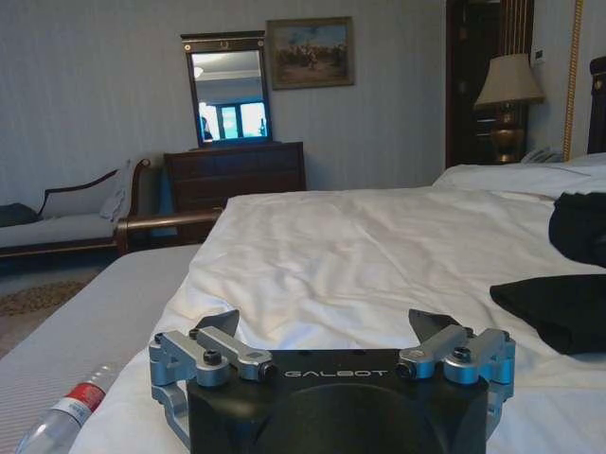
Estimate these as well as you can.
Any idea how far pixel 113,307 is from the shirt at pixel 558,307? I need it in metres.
1.06 m.

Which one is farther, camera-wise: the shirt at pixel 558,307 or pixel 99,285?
Pixel 99,285.

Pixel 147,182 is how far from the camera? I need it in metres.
3.01 m.

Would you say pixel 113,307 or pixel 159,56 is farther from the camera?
Pixel 159,56.

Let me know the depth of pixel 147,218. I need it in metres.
1.75 m.

